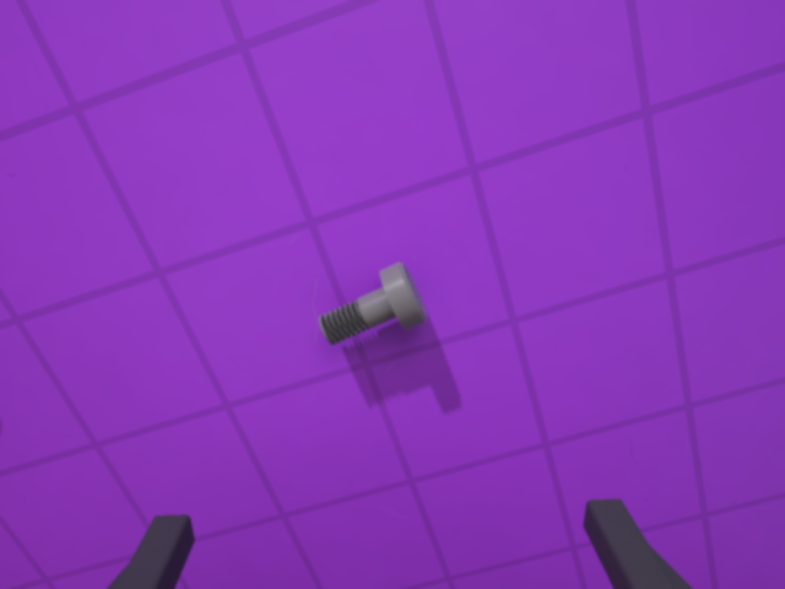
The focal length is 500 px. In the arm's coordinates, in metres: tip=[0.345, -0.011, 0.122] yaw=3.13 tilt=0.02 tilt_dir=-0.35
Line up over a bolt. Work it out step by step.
Bolt: pixel (378, 307)
Where the gripper would land: (388, 330)
Gap right in the image ≈ -0.003 m
Gap up in the image ≈ 0.016 m
Image right, in the arm's axes = (cos(yaw), sin(yaw)) = (cos(3.13), sin(3.13)) = (-1.000, 0.012)
Image up, in the arm's axes = (-sin(yaw), cos(yaw)) = (-0.012, -1.000)
Move = gap right * image right + gap up * image up = -0.003 * (-1.000, 0.012) + 0.016 * (-0.012, -1.000) = (0.003, -0.016) m
New position = tip + move = (0.345, -0.011) + (0.003, -0.016) = (0.348, -0.027) m
Length of the move = sqrt(0.003^2 + (-0.016)^2) = 0.016 m
Lined up already (within 0.02 m)? 0.016 < 0.02, so yes
